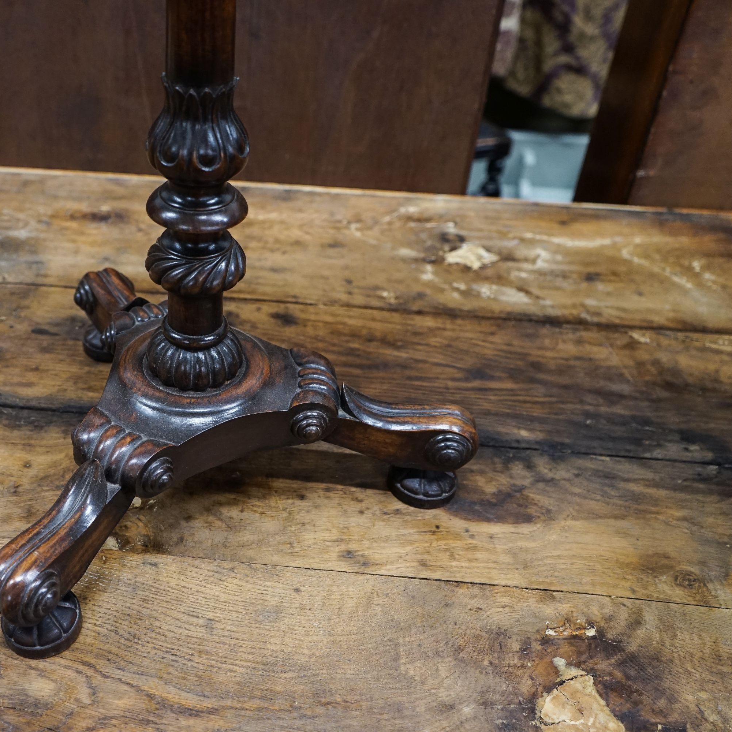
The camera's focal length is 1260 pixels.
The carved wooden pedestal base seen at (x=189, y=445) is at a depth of 0.984m.
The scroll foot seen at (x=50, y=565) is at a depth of 0.901m.
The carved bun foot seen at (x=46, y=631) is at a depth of 0.922m.
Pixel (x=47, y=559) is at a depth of 0.900m.
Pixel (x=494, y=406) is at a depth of 1.168m.
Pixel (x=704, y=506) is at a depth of 1.056m.
